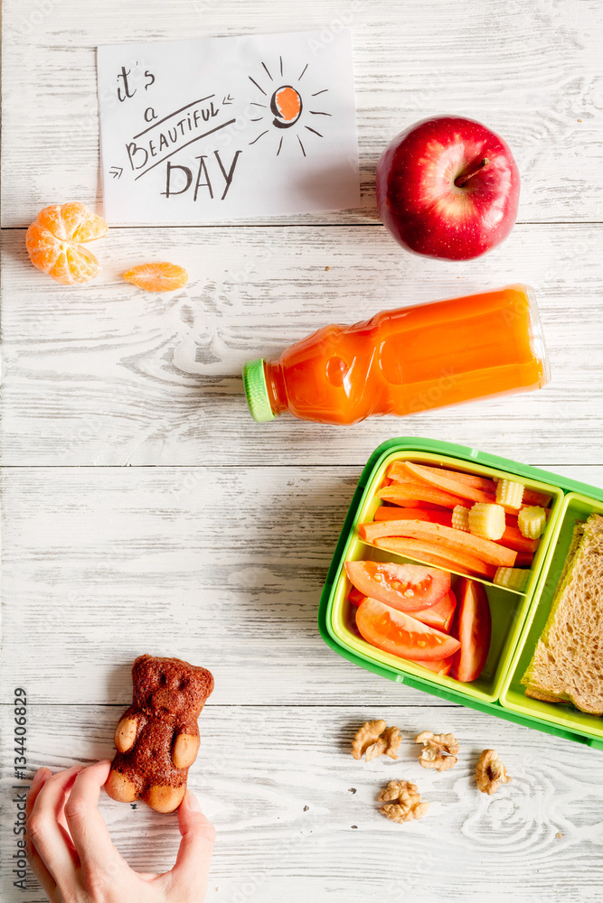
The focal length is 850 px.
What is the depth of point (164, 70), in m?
0.486
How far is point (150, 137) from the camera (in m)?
0.488
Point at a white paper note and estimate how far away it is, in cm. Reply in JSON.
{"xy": [228, 127], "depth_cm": 48.6}
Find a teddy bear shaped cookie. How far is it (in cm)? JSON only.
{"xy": [159, 733], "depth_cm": 46.5}
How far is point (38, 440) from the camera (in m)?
0.495
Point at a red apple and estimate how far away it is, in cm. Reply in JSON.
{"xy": [447, 188], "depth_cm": 43.6}
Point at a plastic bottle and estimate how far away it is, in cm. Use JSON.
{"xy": [406, 360], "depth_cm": 45.6}
